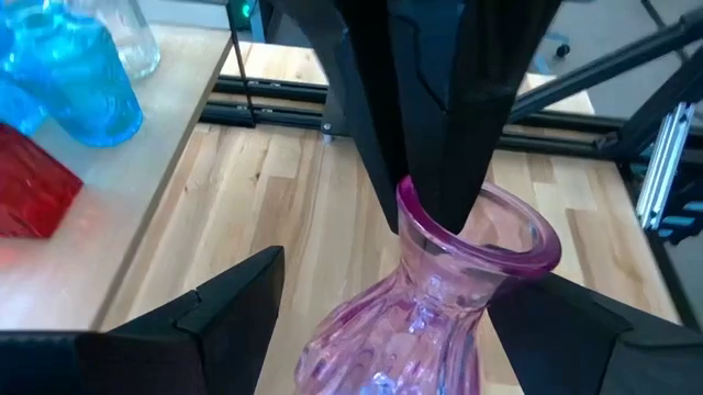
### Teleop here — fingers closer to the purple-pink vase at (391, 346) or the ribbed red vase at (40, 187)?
The purple-pink vase.

